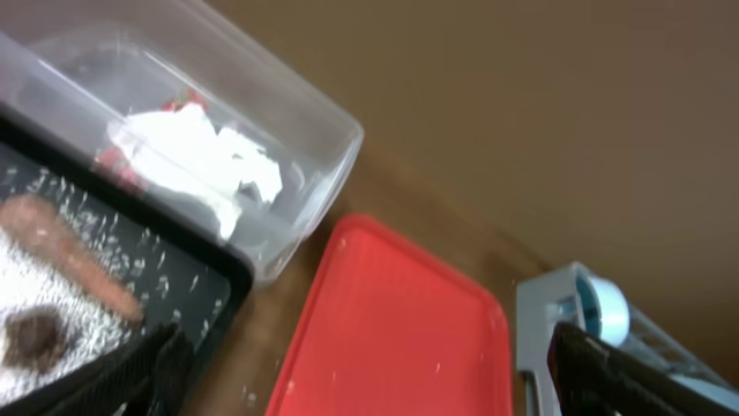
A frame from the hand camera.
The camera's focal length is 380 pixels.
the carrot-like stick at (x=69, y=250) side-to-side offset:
Left by 224 millimetres
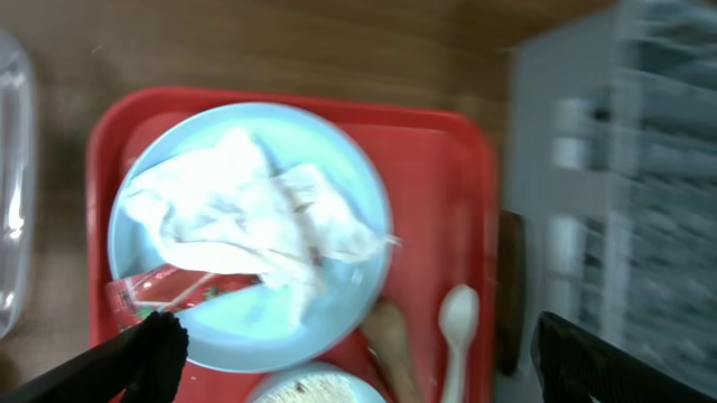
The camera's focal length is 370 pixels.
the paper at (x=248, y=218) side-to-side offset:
Left by 79 millimetres
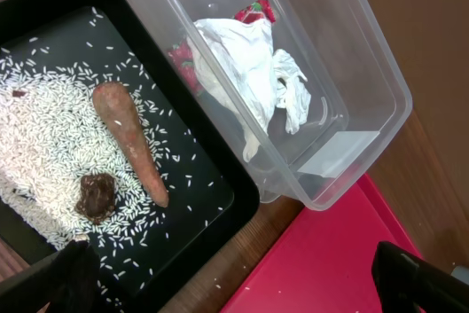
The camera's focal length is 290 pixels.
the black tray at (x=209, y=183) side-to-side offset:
Left by 28 millimetres
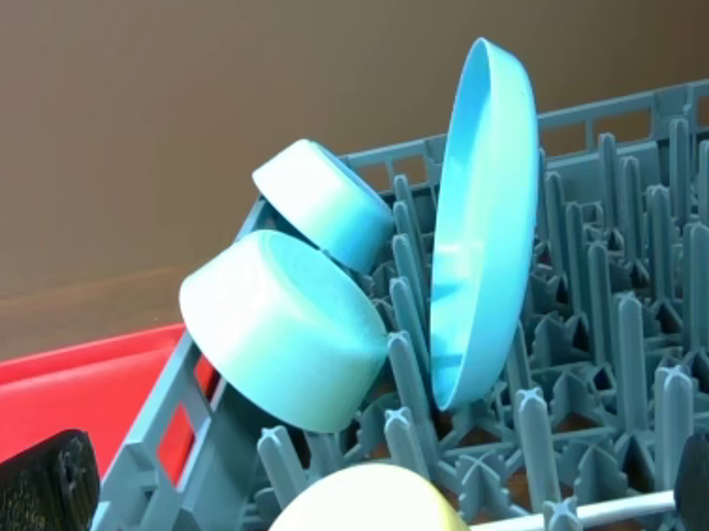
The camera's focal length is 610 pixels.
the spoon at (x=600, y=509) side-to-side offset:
Right by 84 millimetres
